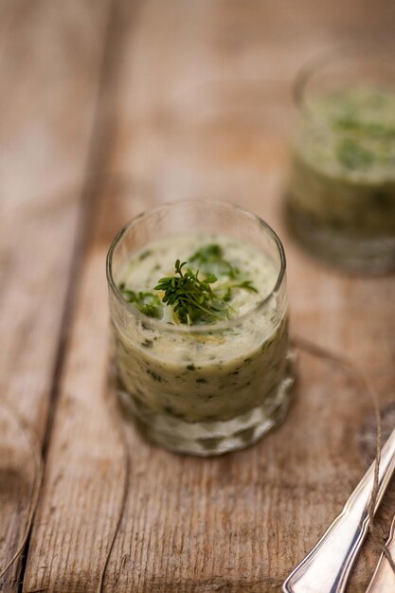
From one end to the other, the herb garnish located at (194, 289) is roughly 5 cm.
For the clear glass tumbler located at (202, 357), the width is 7 cm.
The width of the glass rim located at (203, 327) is 7 cm.
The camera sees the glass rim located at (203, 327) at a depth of 44 cm.
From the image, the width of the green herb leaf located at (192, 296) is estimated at 3 cm.
